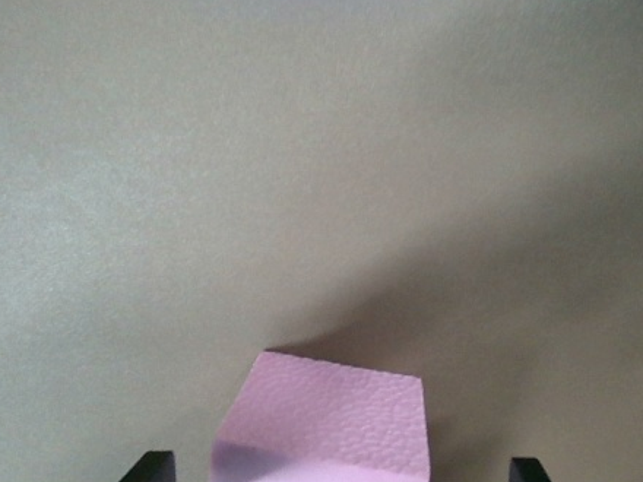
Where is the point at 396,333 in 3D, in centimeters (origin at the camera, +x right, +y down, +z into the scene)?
(2.7, 3.3, 19.8)

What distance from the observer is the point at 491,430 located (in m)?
0.20

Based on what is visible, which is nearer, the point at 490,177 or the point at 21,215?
the point at 490,177

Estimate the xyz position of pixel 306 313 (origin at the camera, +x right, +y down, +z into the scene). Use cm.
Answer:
(-0.5, 2.6, 20.0)

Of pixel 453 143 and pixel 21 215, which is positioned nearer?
pixel 453 143

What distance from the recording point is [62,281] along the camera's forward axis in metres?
0.21

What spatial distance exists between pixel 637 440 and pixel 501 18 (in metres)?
0.16

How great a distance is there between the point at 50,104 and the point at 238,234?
7.3 centimetres

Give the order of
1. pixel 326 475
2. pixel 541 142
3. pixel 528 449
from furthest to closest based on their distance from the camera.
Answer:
pixel 528 449, pixel 541 142, pixel 326 475

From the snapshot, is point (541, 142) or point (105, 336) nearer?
point (541, 142)

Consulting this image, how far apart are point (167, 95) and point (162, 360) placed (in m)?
0.09

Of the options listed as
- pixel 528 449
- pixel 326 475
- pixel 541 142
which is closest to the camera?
pixel 326 475

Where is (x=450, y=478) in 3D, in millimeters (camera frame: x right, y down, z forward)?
(49, 91, 208)

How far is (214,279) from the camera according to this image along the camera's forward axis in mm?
201

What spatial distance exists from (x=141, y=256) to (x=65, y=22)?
0.252 ft

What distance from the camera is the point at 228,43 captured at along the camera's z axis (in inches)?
7.22

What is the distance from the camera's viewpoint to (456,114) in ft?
0.59

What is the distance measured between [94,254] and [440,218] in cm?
12.0

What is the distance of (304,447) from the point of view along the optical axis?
0.15 metres

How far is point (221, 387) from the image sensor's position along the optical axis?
0.21 meters

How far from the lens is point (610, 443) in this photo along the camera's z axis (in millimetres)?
197

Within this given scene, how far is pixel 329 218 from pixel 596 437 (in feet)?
0.42

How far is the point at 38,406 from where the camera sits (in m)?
0.22
